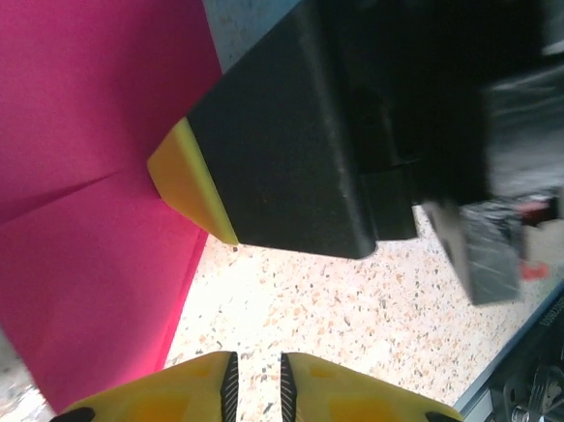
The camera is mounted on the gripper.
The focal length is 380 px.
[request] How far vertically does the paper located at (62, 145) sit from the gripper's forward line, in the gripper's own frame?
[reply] Moving 4.5 cm up aligns it.
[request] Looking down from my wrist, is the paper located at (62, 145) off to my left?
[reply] Yes.
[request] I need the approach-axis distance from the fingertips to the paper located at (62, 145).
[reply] 4.1 cm more.
